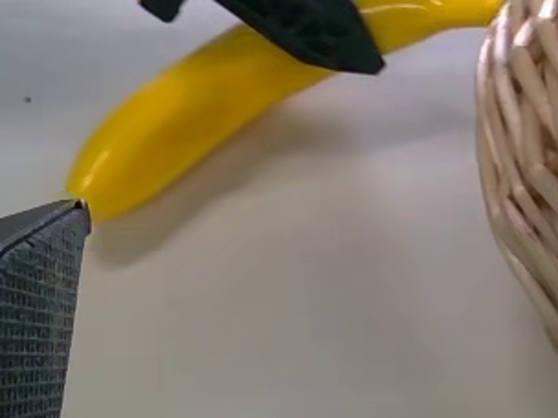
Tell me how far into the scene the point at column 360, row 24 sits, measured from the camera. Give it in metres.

0.234 m

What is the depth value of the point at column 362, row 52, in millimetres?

240 mm

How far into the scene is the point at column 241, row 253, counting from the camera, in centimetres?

23.6 cm

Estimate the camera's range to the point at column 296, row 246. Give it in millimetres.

239 mm

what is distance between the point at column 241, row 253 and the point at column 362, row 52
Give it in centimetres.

7.8 cm

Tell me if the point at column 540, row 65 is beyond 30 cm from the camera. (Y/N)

N

